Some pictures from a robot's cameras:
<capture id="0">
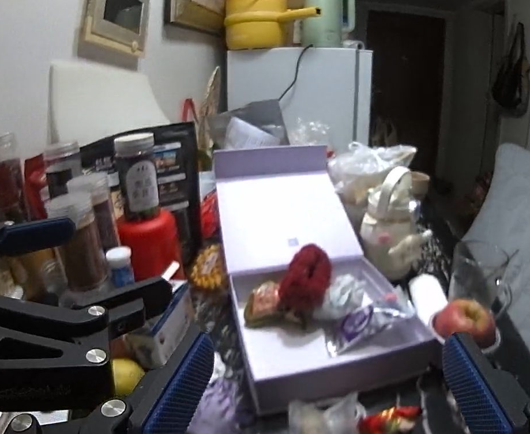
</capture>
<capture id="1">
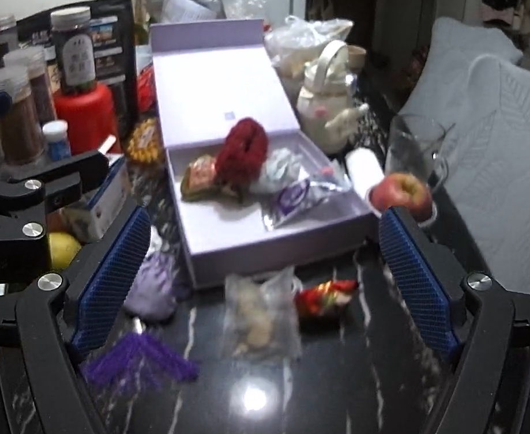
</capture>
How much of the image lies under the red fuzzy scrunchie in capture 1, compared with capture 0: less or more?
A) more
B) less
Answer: A
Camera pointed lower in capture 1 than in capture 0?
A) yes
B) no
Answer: A
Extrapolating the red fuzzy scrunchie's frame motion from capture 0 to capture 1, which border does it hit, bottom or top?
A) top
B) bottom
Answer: A
